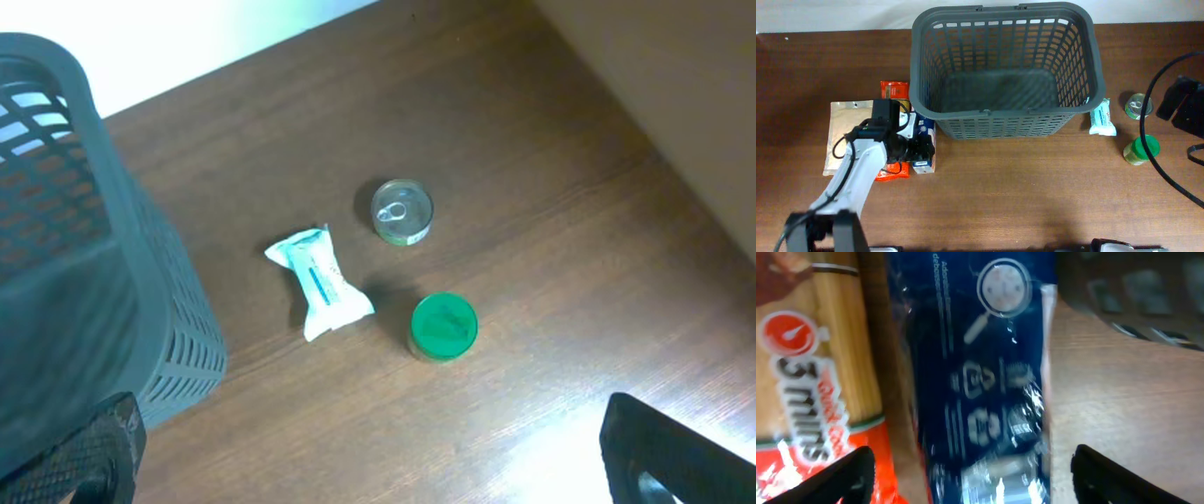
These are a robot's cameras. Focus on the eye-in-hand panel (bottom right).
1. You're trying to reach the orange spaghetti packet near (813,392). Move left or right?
Left.
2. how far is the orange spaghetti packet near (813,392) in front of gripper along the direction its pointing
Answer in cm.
2.0 cm.
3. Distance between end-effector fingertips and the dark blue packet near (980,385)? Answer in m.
0.037 m.
